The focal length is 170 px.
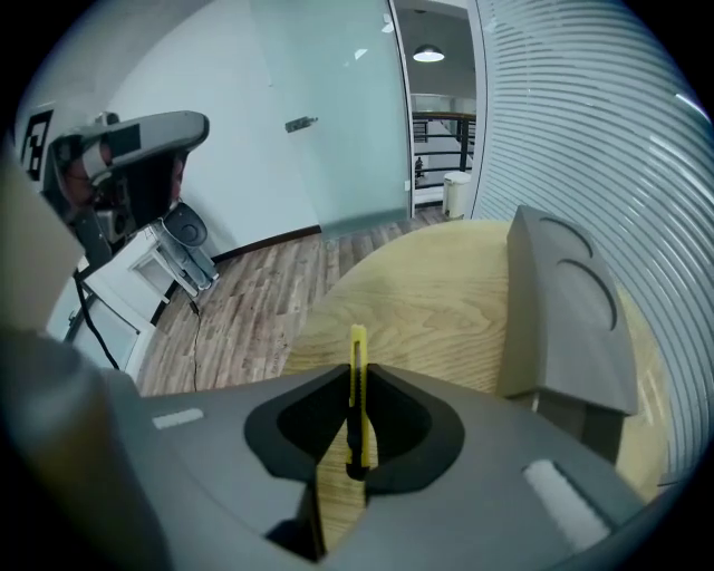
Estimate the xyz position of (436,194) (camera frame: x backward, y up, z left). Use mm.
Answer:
(-1674, 985, -866)

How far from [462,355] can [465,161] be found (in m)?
2.141

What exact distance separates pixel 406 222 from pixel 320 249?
890mm

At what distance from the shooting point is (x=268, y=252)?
165.4cm

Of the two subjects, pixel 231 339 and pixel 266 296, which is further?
pixel 266 296

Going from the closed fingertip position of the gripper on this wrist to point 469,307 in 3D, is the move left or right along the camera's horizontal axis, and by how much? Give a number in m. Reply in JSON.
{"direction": "right", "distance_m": 0.127}

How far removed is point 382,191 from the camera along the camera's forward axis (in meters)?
1.402

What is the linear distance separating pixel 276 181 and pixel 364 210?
32.77 inches

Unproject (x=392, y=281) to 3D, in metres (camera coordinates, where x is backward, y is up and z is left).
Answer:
(-0.209, 0.001, -0.041)

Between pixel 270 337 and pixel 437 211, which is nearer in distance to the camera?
pixel 270 337

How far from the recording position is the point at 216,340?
1.032 m

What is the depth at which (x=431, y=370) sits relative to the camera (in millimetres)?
134

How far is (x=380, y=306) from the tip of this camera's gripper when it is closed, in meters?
0.092

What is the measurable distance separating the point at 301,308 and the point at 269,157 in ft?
4.044

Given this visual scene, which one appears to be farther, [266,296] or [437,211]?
[437,211]

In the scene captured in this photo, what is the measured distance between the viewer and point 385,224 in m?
1.640

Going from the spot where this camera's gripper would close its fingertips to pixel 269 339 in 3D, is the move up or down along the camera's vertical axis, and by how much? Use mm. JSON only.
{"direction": "down", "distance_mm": 326}

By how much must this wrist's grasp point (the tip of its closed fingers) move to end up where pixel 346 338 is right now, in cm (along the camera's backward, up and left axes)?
(-6.3, -0.6, 0.7)

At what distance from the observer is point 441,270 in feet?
0.678

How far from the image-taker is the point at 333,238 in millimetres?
1631

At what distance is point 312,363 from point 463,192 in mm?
1798

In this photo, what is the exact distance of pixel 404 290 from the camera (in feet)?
0.647

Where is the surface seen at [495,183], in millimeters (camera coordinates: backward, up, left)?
(-456, 356, -491)

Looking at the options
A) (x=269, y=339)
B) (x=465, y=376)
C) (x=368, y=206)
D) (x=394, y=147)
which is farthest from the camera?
(x=368, y=206)

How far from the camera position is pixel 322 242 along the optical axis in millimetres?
1595

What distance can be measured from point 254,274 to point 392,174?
1.553 meters

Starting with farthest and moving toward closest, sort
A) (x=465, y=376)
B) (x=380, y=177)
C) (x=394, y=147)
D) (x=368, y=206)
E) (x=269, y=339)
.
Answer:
(x=368, y=206) > (x=380, y=177) > (x=394, y=147) > (x=269, y=339) > (x=465, y=376)
